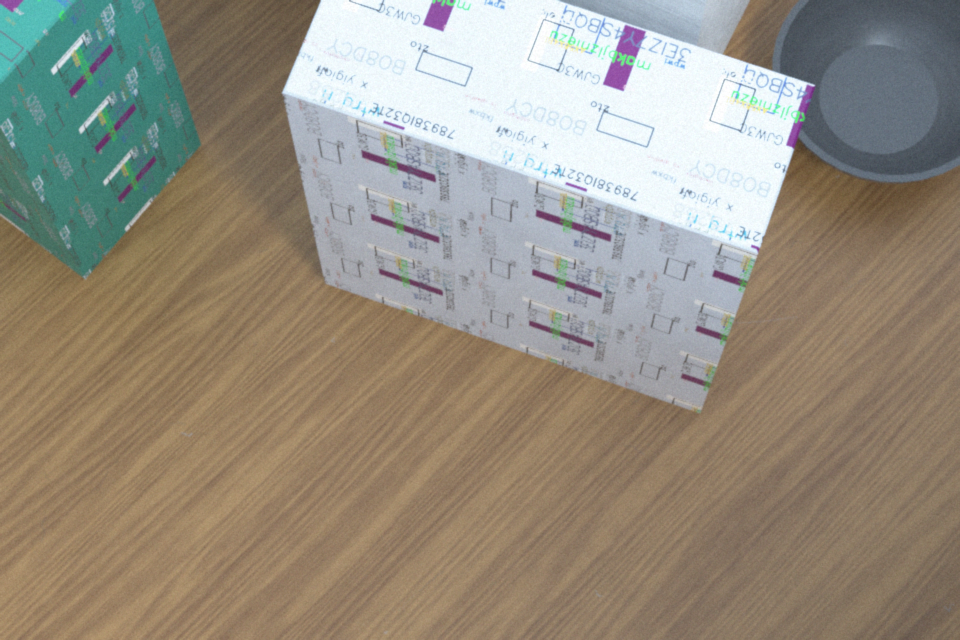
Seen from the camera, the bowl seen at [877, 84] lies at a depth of 918 mm.
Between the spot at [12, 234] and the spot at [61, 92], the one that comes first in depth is the spot at [61, 92].
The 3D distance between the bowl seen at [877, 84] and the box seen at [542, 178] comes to 268 mm.
